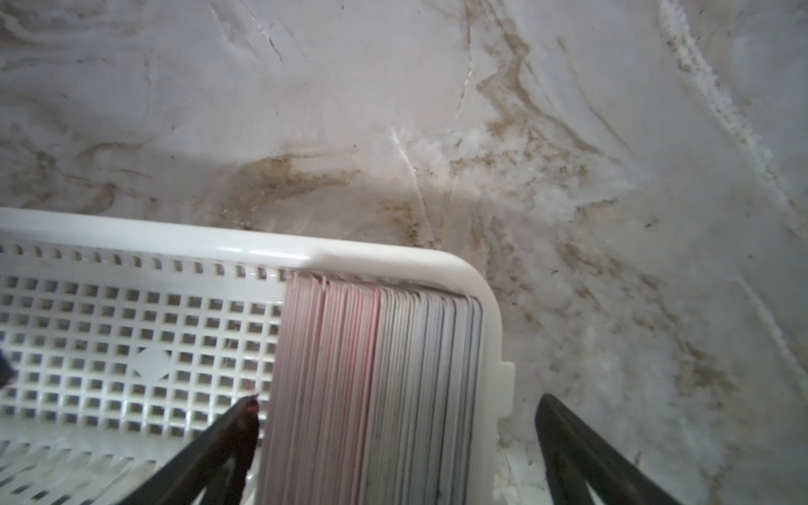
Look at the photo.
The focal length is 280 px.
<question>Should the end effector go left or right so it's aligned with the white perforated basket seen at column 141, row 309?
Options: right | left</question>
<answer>left</answer>
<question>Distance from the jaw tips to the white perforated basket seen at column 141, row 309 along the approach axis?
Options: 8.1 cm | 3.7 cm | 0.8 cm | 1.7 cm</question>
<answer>3.7 cm</answer>
